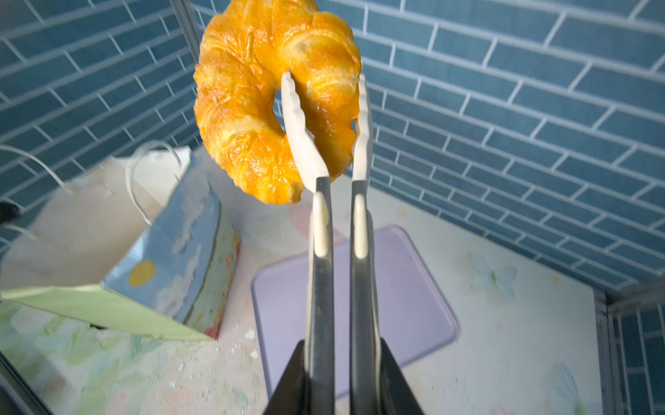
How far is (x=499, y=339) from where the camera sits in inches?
18.95

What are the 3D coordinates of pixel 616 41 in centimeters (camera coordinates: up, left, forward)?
(21.3, -35.7, 30.1)

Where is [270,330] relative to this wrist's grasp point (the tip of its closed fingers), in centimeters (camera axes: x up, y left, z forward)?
(-16.1, 13.4, 37.2)

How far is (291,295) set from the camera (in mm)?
505

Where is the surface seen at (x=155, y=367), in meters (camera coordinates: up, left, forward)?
(-0.260, 0.339, 0.432)

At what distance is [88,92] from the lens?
524mm

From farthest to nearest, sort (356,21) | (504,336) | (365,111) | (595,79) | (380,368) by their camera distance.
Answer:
(504,336) > (356,21) > (595,79) > (365,111) > (380,368)

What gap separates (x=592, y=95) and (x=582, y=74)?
0.035 metres

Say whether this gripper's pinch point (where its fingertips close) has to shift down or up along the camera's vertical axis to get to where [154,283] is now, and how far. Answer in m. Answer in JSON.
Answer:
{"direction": "down", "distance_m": 0.028}

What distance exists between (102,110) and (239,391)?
667 millimetres

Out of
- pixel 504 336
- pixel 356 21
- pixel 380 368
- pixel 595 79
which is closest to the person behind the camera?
pixel 380 368

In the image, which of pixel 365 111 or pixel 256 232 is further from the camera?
pixel 256 232

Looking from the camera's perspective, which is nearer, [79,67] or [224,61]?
[224,61]

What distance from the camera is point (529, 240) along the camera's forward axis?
1.848 ft

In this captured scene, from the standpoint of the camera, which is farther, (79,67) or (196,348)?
(79,67)

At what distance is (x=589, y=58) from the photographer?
323mm

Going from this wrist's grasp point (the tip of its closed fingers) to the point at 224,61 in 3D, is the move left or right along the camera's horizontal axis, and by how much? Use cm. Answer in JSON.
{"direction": "left", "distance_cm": 7.4}

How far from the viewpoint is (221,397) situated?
1.350 feet

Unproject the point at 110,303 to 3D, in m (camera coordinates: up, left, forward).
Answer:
(-0.093, 0.266, 0.273)

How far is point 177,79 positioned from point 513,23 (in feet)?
2.609

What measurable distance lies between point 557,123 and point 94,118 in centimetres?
95.1

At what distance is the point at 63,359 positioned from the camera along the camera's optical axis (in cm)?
43.5

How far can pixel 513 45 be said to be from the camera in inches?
13.87

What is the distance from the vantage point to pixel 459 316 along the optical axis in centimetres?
50.2

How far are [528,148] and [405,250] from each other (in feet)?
1.012

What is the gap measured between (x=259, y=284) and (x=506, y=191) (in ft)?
1.873

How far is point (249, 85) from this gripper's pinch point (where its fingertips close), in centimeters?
15.6
